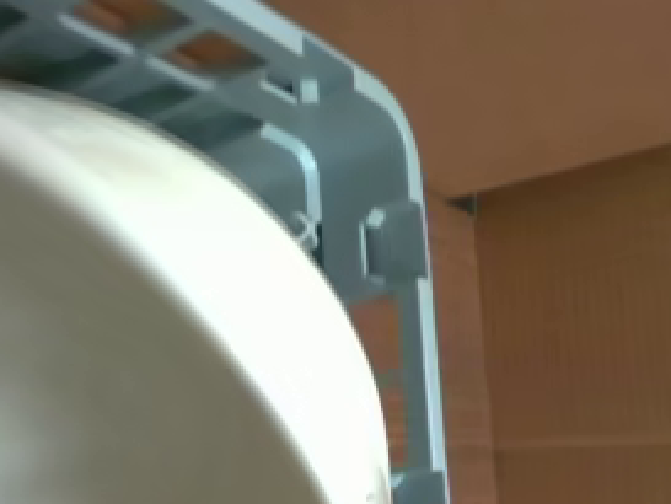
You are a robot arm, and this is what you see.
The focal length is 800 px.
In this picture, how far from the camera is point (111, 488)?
approximately 5.8 inches
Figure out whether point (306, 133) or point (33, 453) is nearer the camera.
point (33, 453)
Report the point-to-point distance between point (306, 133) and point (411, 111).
approximately 5.2 inches
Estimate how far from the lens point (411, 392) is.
approximately 11.4 inches
